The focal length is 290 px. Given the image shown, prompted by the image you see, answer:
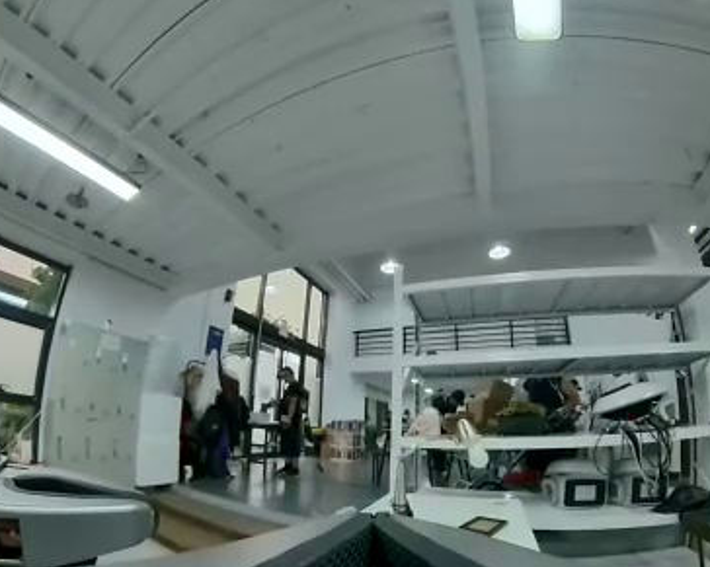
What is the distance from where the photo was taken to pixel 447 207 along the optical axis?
241.2 centimetres

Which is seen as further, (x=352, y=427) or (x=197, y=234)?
(x=352, y=427)

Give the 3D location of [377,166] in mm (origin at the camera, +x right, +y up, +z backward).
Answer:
(153, 857, -2182)

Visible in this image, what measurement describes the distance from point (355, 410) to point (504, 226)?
5057 millimetres

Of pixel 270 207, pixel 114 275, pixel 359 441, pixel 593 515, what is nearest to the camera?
pixel 593 515

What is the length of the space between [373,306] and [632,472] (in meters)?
6.31

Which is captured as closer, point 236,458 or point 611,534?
point 611,534

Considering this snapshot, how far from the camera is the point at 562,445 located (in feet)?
3.18

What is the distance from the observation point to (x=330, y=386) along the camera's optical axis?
6283 millimetres

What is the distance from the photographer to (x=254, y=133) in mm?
1925

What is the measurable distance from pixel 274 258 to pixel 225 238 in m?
0.56

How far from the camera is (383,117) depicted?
1.82 metres

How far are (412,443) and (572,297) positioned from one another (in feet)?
4.26

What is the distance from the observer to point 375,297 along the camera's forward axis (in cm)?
719.6

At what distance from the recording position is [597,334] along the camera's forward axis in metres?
4.49

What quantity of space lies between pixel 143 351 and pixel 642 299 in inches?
170.29

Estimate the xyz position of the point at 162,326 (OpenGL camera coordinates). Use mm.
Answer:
(-2460, -434, -3451)

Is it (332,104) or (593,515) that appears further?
(332,104)

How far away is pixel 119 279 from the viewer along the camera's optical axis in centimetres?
310.7

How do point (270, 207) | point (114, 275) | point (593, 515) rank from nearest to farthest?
point (593, 515) → point (270, 207) → point (114, 275)

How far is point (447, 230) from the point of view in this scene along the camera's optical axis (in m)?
2.42

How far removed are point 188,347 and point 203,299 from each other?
775mm

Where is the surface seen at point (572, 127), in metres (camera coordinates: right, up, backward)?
(1.351, 1.100, -1.626)
